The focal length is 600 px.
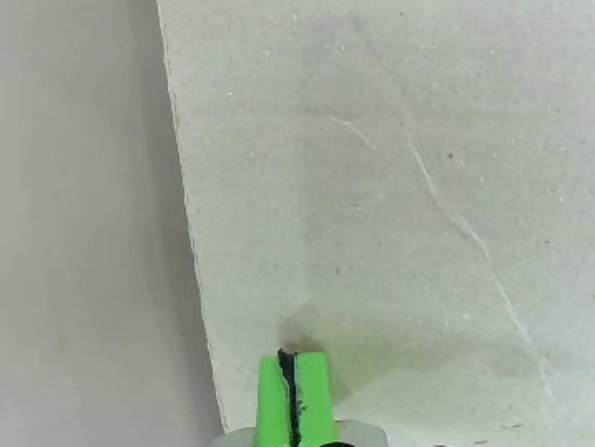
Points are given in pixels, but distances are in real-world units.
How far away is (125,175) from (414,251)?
0.366ft

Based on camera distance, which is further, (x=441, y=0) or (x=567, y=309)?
(x=567, y=309)

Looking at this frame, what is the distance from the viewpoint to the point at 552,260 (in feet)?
0.435

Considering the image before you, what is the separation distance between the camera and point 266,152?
5.23 inches

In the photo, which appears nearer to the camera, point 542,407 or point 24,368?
point 542,407

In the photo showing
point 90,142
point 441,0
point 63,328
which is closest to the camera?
point 441,0

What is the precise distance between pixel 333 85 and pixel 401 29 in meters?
0.019

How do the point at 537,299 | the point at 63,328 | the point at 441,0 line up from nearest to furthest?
1. the point at 441,0
2. the point at 537,299
3. the point at 63,328

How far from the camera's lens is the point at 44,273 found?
0.218 metres

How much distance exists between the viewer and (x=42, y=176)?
0.202 meters

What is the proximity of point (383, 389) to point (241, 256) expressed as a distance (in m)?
0.052

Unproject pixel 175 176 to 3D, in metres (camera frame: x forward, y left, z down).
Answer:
(0.203, 0.042, -0.016)

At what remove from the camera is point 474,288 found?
0.138 metres

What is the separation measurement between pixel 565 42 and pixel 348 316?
81 mm

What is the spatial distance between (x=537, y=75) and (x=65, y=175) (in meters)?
0.158

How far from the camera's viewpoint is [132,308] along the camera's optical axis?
0.737 ft

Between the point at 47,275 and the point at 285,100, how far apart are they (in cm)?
13.9

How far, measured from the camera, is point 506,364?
0.144 m

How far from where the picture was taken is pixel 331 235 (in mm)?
138

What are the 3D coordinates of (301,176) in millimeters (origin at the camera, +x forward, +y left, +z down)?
(134, -1, -10)

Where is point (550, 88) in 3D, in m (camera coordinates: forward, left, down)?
(0.118, -0.054, -0.028)

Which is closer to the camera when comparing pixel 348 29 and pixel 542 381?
pixel 348 29

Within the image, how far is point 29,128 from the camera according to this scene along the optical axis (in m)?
0.195
